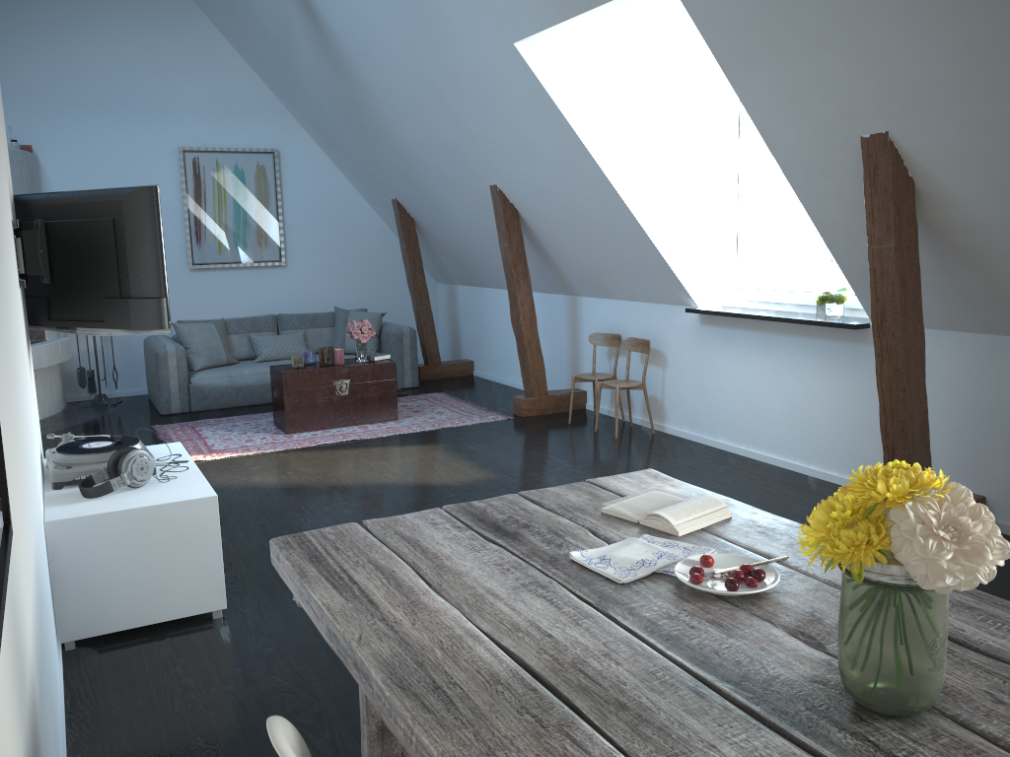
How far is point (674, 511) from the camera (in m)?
2.153
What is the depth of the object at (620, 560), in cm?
187.1
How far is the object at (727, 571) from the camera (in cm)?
172.8
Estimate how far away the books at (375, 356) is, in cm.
729.7
